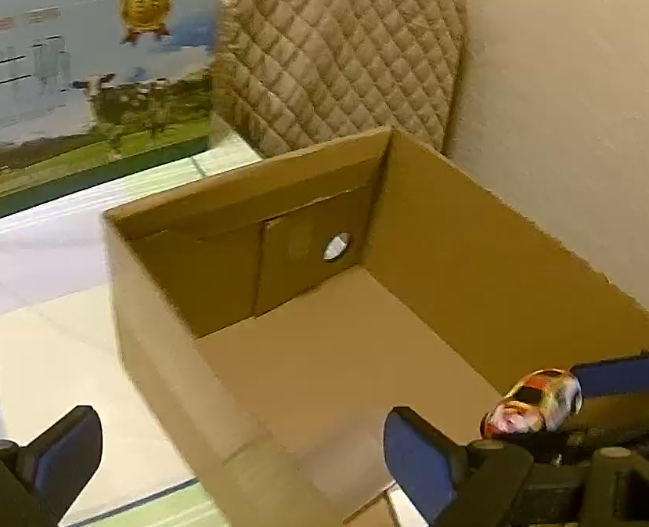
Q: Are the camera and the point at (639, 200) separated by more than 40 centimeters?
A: yes
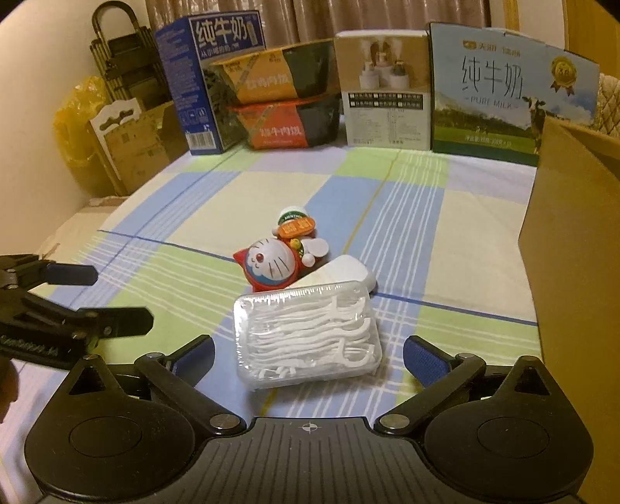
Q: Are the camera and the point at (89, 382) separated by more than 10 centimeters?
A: no
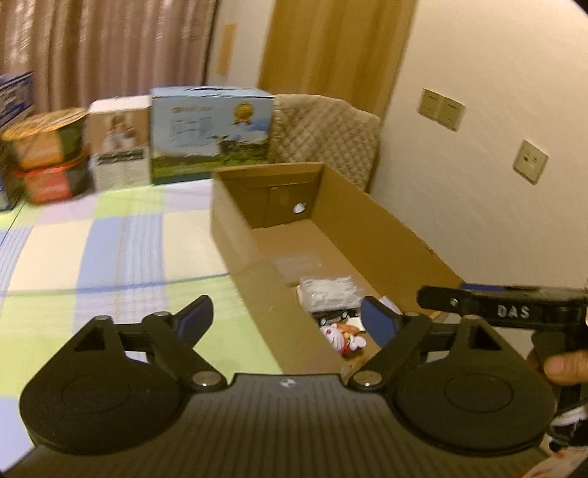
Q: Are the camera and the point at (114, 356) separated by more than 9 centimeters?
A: no
